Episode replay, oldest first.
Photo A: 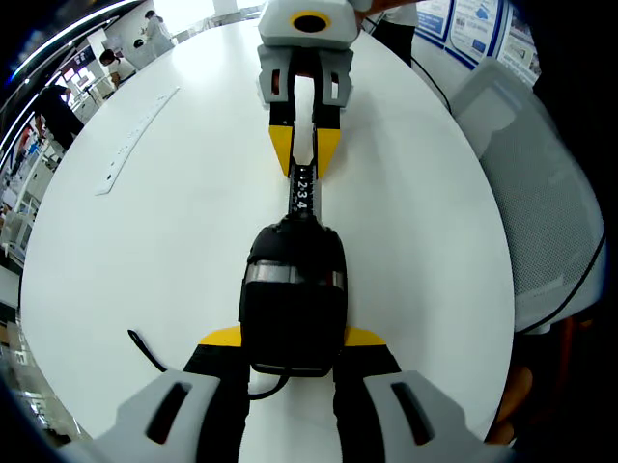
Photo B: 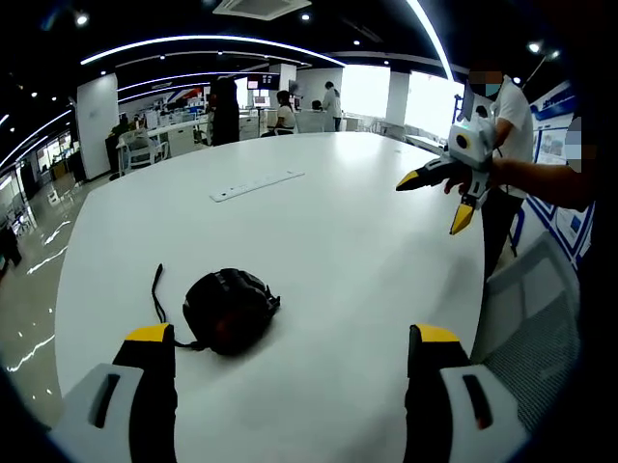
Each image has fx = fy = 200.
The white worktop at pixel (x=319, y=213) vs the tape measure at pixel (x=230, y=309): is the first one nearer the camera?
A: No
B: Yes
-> A
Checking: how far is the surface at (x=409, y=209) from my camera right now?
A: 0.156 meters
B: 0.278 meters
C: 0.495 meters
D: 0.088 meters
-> C
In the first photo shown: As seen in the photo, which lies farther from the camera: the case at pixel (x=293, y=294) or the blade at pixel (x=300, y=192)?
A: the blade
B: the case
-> A
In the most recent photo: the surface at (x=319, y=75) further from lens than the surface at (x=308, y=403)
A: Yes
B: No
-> A
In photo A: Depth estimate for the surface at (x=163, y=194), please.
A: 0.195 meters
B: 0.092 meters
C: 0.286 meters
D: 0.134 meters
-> A
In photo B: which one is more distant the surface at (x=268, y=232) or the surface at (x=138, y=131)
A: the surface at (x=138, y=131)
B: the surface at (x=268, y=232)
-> A
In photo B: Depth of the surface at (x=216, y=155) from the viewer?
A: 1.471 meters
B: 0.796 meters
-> B
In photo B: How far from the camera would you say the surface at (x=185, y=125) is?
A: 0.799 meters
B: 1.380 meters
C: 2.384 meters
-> C
